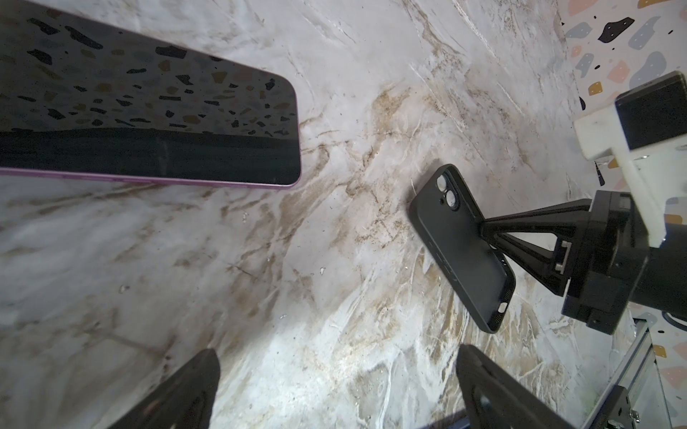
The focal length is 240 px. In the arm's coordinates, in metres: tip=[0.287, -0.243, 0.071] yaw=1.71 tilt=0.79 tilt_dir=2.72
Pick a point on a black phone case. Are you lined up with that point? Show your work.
Black phone case: pixel (476, 267)
Spot straight below the gripper: (287, 332)
Offset right in the picture ≈ 0.189 m
Offset up in the picture ≈ 0.038 m
Picture right, in the arm's axes = (cos(yaw), sin(yaw)) = (cos(1.71), sin(1.71)) = (-0.139, 0.990)
Picture up, in the arm's axes = (-sin(yaw), cos(yaw)) = (-0.990, -0.139)
Move = offset right * picture right + offset up * picture up = 0.189 * (-0.139, 0.990) + 0.038 * (-0.990, -0.139) = (-0.064, 0.182) m
Goal = tip + move = (0.287, -0.243) + (-0.064, 0.182) = (0.223, -0.061) m
Distance to move = sqrt((-0.064)^2 + 0.182^2) = 0.193 m
Lined up (within 0.02 m)? 0.193 >= 0.02, so no
